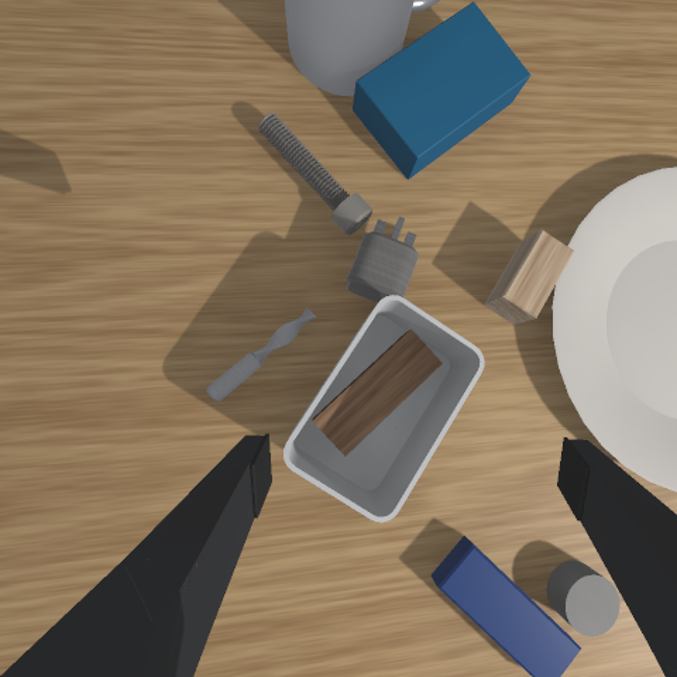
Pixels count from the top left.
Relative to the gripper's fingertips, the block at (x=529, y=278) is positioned 8.3 cm to the right, 2.5 cm up and 17.6 cm forward.
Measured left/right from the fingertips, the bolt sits 5.5 cm to the left.
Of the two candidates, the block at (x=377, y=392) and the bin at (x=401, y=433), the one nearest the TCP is the block.
